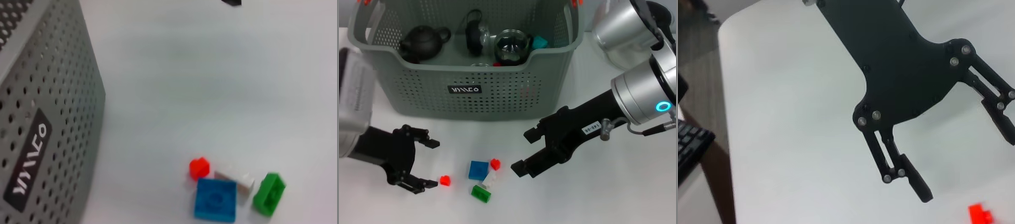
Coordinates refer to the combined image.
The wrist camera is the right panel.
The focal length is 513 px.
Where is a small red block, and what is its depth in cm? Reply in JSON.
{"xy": [980, 218], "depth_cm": 35.5}
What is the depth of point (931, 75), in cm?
30.0
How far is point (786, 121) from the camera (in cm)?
51.1
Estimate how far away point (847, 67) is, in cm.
52.7
